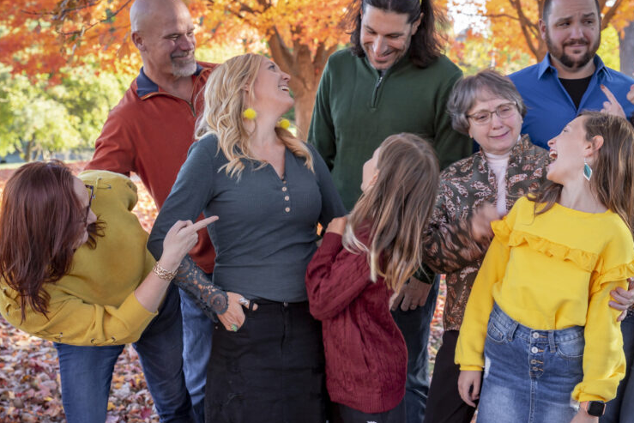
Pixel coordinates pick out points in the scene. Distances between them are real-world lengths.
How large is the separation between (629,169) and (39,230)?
7.98ft

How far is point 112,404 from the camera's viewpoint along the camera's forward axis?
19.2 ft

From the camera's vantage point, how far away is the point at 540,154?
3047 mm

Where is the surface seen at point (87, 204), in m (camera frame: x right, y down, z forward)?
(-1.01, -0.03, 3.12)

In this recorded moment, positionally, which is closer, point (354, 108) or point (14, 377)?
point (354, 108)

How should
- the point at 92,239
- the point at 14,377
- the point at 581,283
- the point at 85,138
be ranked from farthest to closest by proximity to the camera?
the point at 85,138
the point at 14,377
the point at 92,239
the point at 581,283

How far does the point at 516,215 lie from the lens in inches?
111

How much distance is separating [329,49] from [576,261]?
39.4 ft

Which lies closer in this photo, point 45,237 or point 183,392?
point 45,237

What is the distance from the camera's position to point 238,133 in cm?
295

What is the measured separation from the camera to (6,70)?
3283cm

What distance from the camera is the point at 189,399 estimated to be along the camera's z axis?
3.74 m

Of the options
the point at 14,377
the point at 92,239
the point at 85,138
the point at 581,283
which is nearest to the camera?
the point at 581,283

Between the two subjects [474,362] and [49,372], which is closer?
[474,362]

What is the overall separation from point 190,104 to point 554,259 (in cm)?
232

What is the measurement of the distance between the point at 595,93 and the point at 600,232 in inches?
46.1

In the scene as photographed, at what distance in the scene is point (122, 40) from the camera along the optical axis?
11.3m

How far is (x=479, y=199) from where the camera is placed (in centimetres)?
306

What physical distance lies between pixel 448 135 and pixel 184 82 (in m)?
1.64

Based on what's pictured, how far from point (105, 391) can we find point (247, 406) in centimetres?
82

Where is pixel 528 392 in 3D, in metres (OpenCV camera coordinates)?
(0.84, 0.72, 2.72)

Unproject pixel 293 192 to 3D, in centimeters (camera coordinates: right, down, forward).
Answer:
(-10, -8, 299)

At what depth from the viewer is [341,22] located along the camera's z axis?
3944mm
